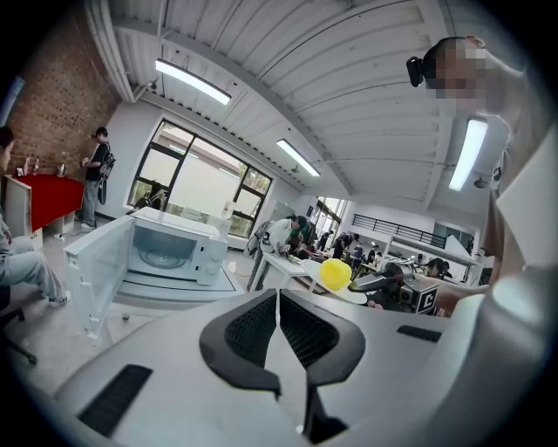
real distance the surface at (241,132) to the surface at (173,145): 1.80m.
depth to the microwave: 0.64m.
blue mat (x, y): Blue mat not visible.
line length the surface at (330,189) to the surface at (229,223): 3.25m.
